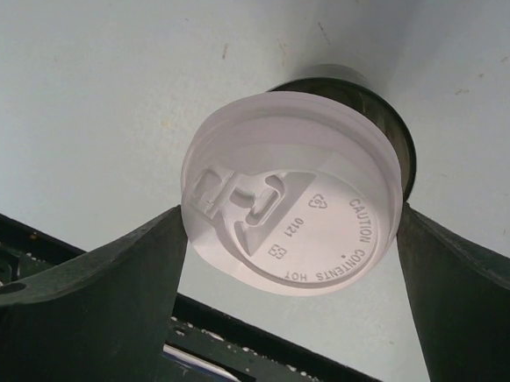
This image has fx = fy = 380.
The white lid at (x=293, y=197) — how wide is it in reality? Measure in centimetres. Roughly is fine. 8 centimetres
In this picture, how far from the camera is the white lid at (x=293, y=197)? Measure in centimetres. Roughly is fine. 13 centimetres
